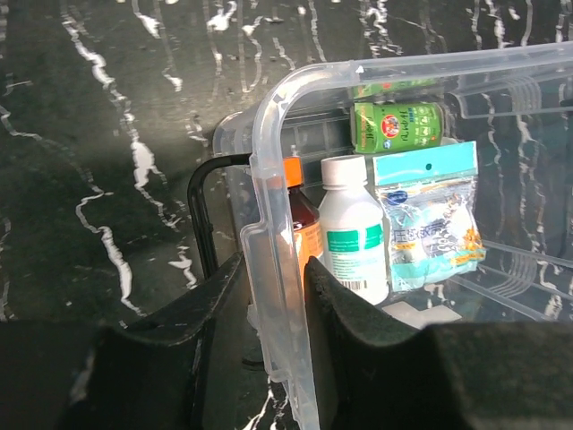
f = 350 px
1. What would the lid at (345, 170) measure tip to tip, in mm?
~27 mm
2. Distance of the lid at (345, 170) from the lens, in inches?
~8.5 in
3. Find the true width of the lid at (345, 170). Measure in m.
~0.019 m
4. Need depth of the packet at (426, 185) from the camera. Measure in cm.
~24.3 cm
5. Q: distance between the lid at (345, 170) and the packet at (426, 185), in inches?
~2.7 in
